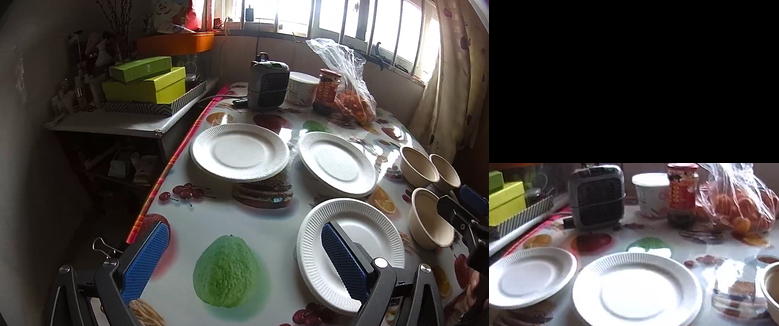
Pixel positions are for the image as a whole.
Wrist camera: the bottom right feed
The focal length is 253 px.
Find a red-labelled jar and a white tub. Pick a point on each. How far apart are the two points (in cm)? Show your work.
Red-labelled jar: at (681, 194), depth ~ 49.6 cm
White tub: at (652, 194), depth ~ 54.7 cm
Gap in the image plane ~ 6.0 cm
Depth gap = 54.7 - 49.6 = 5.1 cm
Straight-line distance = sqrt(gap in the image plane**2 + depth gap**2) = sqrt(6.0**2 + 5.1**2) = 7.9 cm
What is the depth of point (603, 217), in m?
0.531
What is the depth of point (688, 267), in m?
0.408
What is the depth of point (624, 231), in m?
0.529
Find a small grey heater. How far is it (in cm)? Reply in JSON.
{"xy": [597, 196], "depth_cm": 49.7}
